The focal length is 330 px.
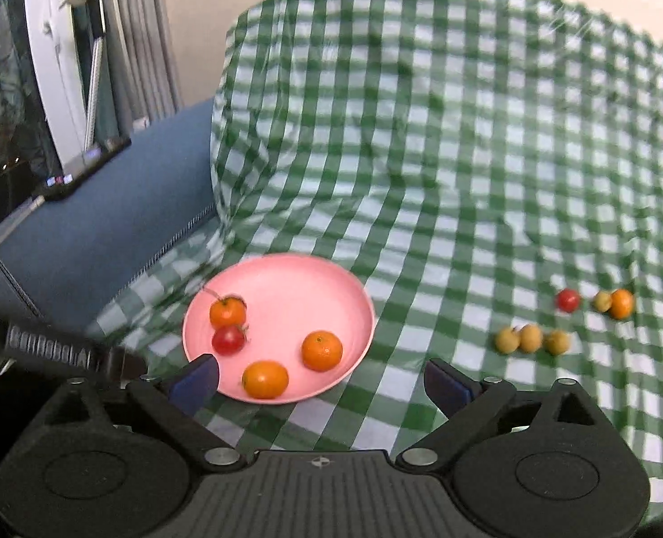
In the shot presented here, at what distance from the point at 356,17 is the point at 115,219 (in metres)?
0.563

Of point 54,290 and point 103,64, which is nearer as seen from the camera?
point 54,290

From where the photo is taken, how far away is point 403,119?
55.6cm

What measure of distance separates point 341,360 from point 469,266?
22.5 centimetres

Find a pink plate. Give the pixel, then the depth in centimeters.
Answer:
(299, 281), 39.5 centimeters

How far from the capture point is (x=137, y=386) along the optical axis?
78 mm

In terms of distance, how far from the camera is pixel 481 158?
524mm

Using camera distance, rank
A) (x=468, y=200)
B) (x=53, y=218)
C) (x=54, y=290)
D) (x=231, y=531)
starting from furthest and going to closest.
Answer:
1. (x=468, y=200)
2. (x=53, y=218)
3. (x=54, y=290)
4. (x=231, y=531)

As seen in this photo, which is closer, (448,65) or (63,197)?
(63,197)

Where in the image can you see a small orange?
(622,304)

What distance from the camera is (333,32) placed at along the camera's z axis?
1.799 feet

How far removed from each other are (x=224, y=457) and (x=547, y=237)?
0.538 metres

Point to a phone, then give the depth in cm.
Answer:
(85, 169), 32.3 cm

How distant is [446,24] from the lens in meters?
0.481

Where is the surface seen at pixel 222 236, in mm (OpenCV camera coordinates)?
(-149, -45, 444)

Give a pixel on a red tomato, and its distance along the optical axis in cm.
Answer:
(228, 340), 31.4 cm

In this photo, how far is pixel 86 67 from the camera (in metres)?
0.607

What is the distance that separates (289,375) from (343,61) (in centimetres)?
57.0

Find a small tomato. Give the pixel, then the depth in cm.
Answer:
(568, 300), 34.2 cm

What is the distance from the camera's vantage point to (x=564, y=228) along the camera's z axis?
0.445 metres

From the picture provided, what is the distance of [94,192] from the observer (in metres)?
0.320

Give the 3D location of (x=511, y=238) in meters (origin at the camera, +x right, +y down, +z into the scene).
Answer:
(0.267, -0.046, 0.444)
